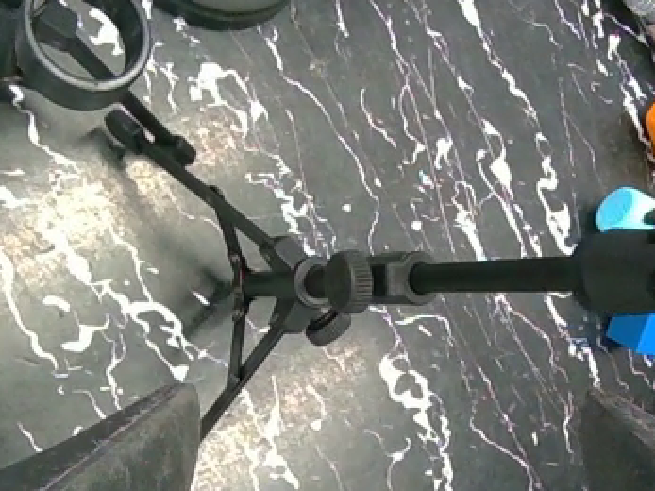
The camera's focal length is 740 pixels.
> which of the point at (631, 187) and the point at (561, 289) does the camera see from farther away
the point at (631, 187)
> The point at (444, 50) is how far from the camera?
48.6 centimetres
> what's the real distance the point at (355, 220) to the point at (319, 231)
2.5 centimetres
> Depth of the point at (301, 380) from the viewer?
41.2 centimetres
